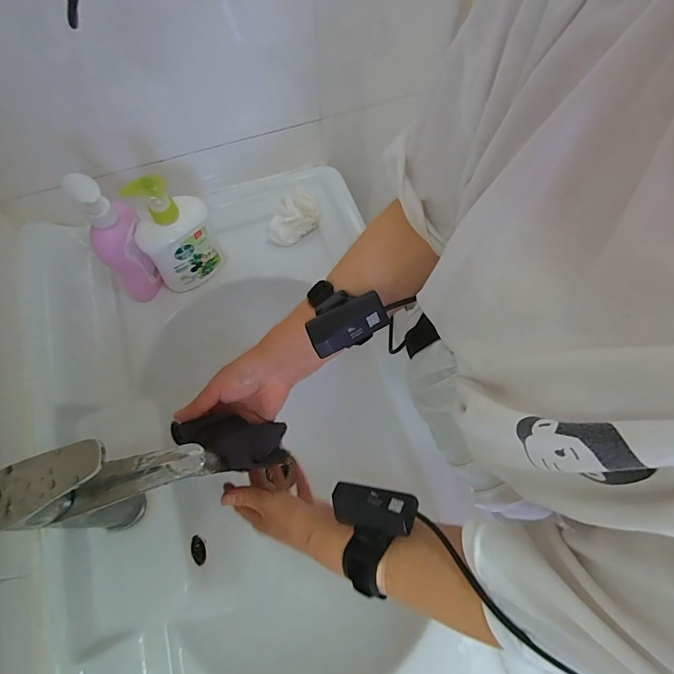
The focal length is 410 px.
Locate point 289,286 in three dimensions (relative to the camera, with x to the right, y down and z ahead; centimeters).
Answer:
(-7.1, -7.4, 60.1)

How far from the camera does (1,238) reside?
0.53 meters

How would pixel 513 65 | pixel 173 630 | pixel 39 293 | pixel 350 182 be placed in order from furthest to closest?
pixel 350 182, pixel 39 293, pixel 173 630, pixel 513 65

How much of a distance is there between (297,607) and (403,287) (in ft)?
1.37

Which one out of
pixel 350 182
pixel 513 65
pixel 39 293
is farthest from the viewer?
pixel 350 182

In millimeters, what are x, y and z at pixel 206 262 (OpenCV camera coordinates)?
(-177, -101, 549)

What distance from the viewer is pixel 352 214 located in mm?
647

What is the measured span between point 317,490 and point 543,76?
1.356ft

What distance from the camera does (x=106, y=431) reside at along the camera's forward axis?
1.605 ft

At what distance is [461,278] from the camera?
270mm

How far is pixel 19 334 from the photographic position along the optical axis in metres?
0.54

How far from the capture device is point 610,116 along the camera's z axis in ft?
0.55

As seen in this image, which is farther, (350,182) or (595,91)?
(350,182)

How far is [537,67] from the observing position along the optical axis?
0.20m

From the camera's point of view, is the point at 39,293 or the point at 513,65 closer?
the point at 513,65

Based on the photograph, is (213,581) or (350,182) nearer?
(213,581)

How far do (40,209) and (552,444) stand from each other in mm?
645

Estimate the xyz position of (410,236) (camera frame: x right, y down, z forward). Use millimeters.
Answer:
(65, -88, 359)

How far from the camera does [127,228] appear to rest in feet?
1.55

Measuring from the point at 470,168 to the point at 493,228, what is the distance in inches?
2.13

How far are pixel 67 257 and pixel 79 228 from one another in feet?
0.15

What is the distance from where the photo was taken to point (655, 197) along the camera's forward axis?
0.510ft

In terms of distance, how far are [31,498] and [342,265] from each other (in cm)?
29.9
